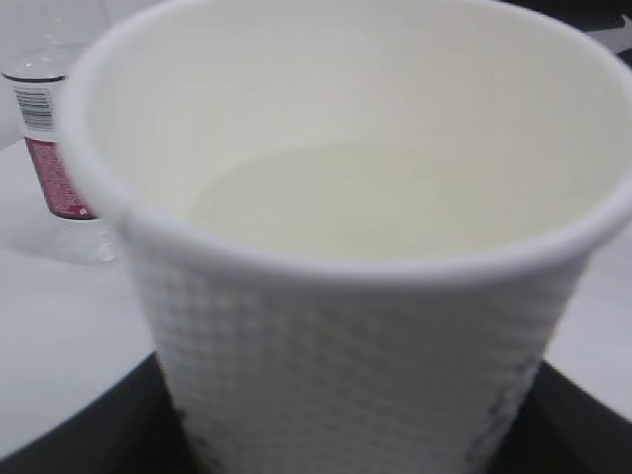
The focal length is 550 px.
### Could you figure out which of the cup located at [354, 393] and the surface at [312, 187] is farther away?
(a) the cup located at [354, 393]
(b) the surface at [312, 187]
b

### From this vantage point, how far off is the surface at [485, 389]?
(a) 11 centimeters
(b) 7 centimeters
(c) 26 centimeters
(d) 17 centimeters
b

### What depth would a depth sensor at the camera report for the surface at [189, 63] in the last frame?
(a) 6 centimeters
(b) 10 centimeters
b

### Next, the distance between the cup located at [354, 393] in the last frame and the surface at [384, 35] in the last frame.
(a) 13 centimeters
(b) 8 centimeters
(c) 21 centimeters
b

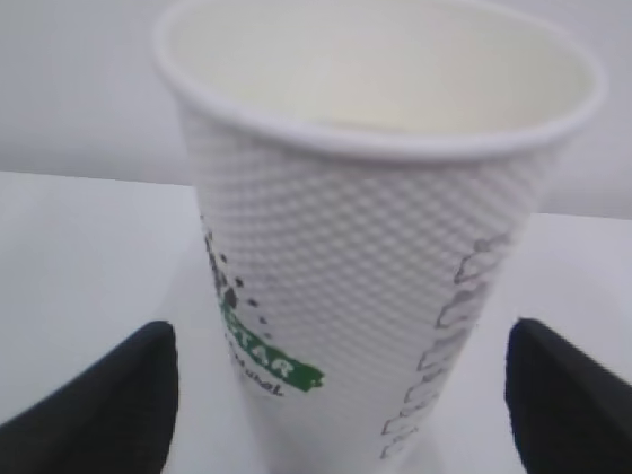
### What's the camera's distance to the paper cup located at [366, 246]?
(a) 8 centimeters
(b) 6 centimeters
a

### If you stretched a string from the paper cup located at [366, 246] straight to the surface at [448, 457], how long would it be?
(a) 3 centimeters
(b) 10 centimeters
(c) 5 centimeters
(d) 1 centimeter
b

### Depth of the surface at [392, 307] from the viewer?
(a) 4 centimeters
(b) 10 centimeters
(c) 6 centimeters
b

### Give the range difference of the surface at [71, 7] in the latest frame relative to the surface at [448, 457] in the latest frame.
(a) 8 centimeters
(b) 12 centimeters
a

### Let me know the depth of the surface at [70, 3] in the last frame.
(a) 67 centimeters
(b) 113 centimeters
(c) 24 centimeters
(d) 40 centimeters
c

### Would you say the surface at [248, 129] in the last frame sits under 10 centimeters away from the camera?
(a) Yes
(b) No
a

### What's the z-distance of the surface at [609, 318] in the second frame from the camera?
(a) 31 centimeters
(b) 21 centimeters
b

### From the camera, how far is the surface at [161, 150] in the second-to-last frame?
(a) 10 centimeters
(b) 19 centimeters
a

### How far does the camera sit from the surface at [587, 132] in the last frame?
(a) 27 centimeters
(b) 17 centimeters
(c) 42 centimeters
a

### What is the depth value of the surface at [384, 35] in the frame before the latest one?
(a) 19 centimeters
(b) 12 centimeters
b

